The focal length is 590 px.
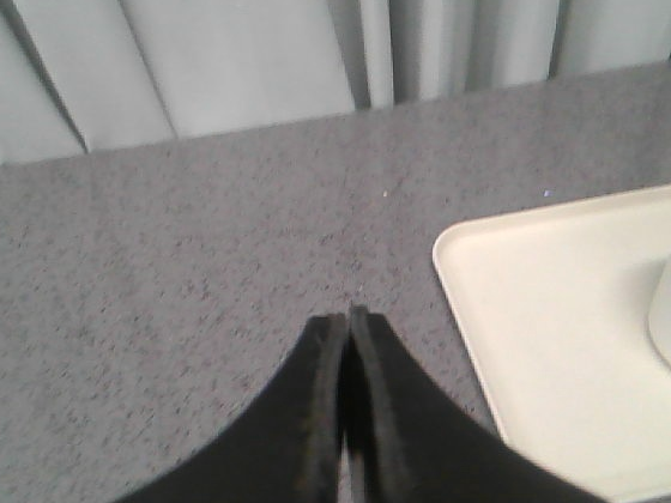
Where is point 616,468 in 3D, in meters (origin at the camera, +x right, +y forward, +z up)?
(0.154, 0.330, -0.119)

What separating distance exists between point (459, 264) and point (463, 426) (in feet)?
1.237

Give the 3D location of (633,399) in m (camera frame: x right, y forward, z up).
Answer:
(0.179, 0.358, -0.088)

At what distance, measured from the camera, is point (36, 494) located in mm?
357

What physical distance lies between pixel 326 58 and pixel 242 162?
0.133 meters

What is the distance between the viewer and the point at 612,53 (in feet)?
2.061

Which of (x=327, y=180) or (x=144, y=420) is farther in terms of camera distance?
(x=327, y=180)

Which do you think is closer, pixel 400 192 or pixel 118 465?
pixel 118 465

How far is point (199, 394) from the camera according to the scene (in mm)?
393

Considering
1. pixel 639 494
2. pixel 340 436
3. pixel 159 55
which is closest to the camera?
pixel 340 436

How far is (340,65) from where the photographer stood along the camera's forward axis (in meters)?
0.583

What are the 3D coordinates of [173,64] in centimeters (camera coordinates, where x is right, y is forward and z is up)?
(-15.6, 56.2, 18.1)

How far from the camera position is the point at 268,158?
571 mm

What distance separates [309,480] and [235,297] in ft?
1.282

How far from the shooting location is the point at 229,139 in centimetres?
60.1

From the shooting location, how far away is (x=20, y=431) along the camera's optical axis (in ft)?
1.271

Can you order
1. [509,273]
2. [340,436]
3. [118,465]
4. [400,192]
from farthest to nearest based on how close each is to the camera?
1. [400,192]
2. [509,273]
3. [118,465]
4. [340,436]

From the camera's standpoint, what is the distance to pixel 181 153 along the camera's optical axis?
590 mm

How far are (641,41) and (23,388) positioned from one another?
65.6 cm

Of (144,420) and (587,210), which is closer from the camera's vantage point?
(144,420)

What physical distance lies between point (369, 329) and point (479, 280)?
337mm

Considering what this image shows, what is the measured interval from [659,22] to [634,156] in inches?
7.36

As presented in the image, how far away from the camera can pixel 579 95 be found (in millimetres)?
595
